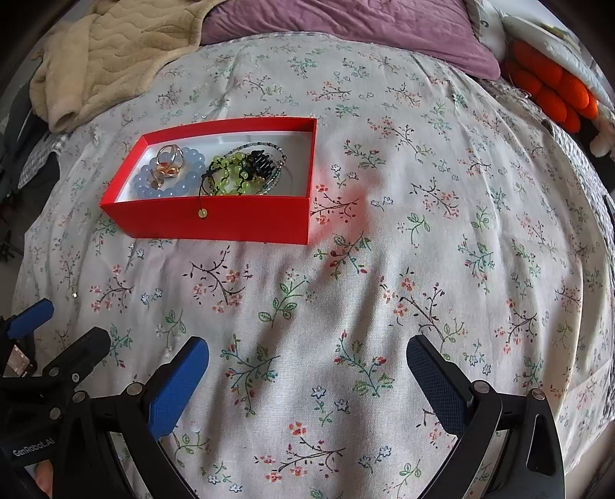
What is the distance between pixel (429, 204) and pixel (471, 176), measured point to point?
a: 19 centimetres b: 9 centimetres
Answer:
b
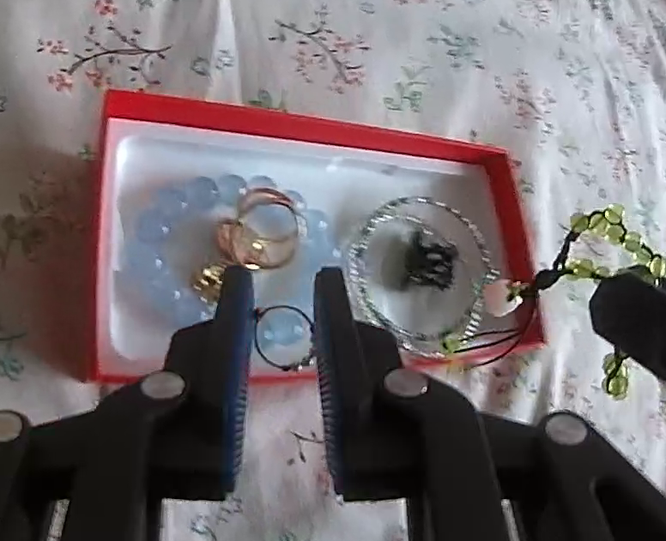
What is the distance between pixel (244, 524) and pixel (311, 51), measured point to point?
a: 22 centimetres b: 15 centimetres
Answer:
a
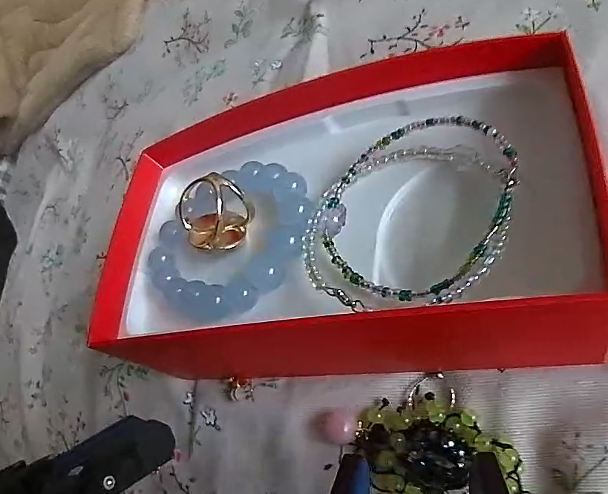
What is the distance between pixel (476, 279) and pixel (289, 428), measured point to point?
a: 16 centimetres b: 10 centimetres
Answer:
b
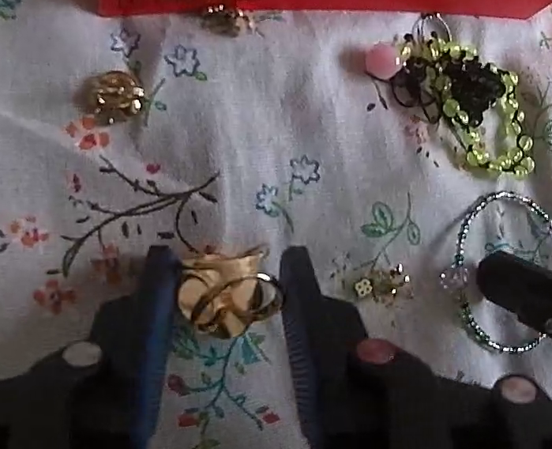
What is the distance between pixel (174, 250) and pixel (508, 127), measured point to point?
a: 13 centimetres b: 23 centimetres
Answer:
a
